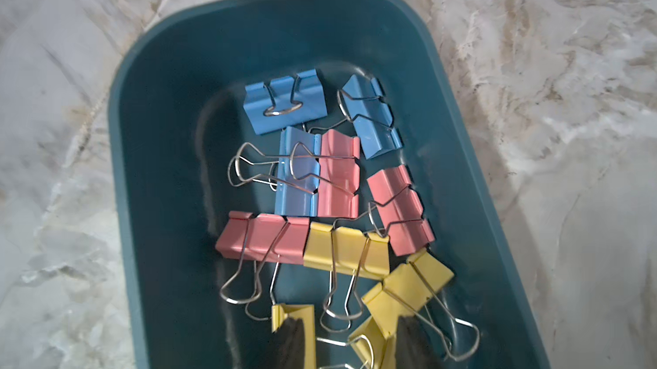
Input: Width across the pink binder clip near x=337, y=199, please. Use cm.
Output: 2.6
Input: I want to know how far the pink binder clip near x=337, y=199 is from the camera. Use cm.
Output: 18.8
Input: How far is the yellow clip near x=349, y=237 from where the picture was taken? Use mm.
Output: 185
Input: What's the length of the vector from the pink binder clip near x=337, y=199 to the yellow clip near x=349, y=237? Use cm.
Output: 2.3
